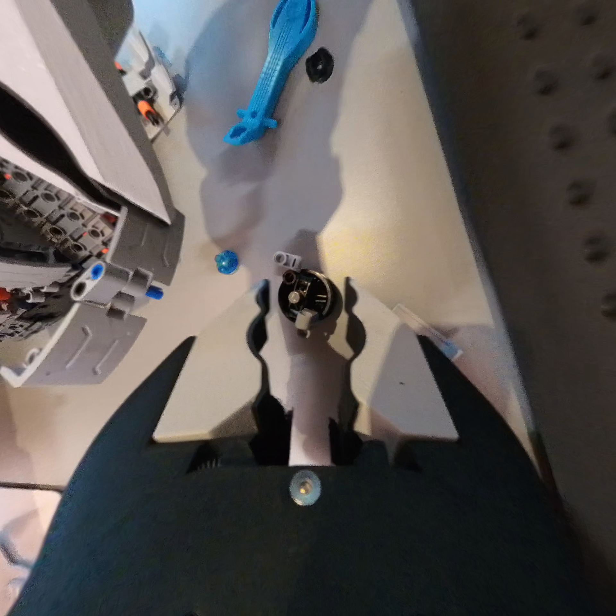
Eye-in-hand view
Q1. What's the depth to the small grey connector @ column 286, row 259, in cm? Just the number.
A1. 14.4

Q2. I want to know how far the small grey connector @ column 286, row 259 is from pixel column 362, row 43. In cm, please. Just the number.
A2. 12.8

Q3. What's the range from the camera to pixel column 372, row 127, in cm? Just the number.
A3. 14.6

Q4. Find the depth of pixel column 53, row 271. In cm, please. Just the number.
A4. 14.4

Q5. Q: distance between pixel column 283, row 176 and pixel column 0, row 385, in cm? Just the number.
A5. 33.5

